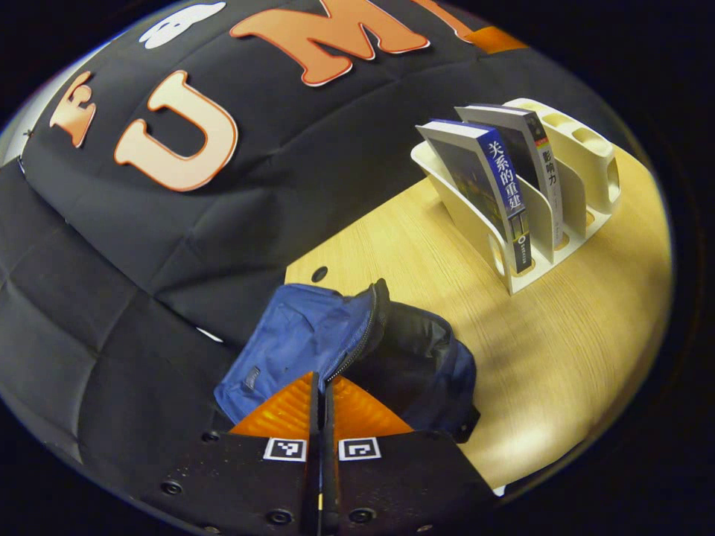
(1) Find the depth of the blue schoolbag at <299, 335>. Measure in meters. Number only. (Use None if it's out of view.)
Solution: 0.36
(2) Depth to the point at <216, 179>, please. Measure in meters. Number only.
Solution: 0.47
